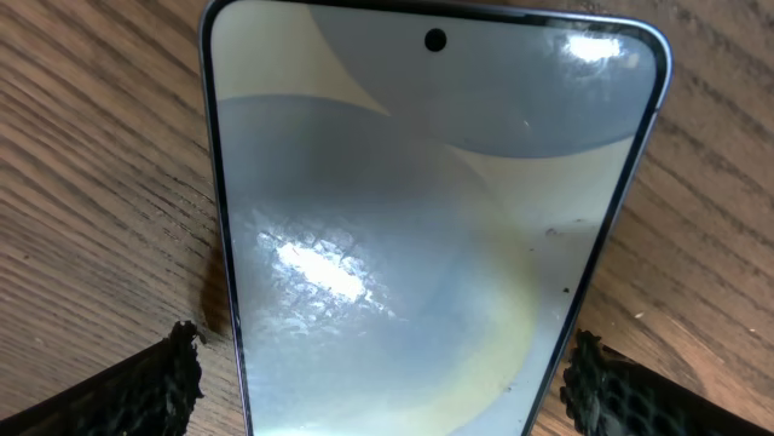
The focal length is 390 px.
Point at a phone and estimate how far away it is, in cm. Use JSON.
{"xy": [431, 126], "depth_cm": 6.8}
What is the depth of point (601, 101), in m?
0.07
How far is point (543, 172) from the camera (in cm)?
7.1
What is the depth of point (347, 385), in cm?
9.6
